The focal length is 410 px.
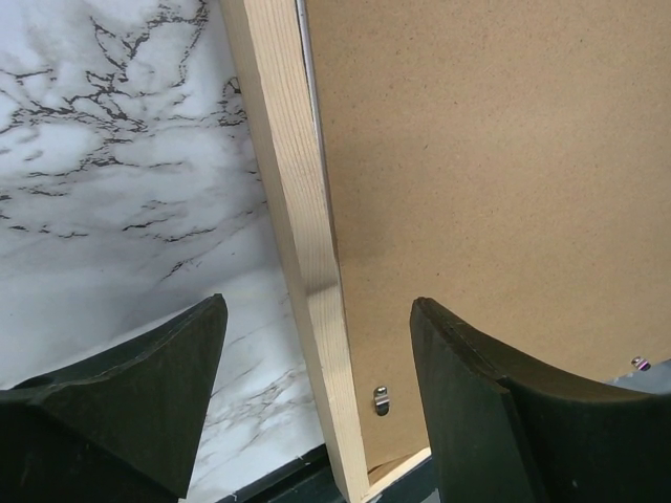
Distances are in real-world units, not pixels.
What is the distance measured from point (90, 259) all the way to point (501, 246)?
0.190 m

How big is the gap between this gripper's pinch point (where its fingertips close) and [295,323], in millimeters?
44

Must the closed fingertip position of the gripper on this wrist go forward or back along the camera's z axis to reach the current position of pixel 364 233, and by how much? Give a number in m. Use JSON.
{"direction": "forward", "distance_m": 0.024}

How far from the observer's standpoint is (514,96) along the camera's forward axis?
18.3 centimetres

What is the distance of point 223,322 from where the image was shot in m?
0.151

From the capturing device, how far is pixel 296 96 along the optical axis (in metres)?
0.119

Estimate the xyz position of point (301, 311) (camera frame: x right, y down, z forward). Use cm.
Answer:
(-1.5, 2.3, 17.1)

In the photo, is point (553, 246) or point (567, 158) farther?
point (553, 246)

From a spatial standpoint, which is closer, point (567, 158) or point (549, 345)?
point (567, 158)

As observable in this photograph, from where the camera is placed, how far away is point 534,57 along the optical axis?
0.587 feet

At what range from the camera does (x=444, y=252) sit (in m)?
0.201

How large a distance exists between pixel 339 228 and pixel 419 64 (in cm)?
6.9

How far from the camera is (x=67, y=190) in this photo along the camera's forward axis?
119 mm

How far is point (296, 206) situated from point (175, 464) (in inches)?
3.17

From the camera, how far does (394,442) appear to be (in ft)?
0.841

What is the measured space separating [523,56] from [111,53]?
0.522ft

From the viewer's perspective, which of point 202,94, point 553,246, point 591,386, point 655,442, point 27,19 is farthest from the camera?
point 553,246

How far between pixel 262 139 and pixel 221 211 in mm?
32

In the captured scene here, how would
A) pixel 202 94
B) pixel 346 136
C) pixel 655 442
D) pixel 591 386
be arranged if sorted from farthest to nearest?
pixel 346 136
pixel 202 94
pixel 591 386
pixel 655 442

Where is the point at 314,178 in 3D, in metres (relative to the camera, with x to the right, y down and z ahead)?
(-0.008, -0.025, 0.133)

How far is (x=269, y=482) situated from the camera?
0.233m

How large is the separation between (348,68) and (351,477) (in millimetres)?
214

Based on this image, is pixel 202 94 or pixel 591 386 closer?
pixel 591 386

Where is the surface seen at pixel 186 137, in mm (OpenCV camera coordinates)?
(-48, -38, 130)

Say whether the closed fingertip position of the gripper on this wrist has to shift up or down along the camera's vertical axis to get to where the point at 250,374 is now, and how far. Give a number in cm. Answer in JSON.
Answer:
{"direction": "down", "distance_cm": 3.6}

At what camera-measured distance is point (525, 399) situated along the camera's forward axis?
6.7 cm

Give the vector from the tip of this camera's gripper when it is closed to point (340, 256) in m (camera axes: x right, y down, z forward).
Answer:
(0.007, -0.019, 0.023)
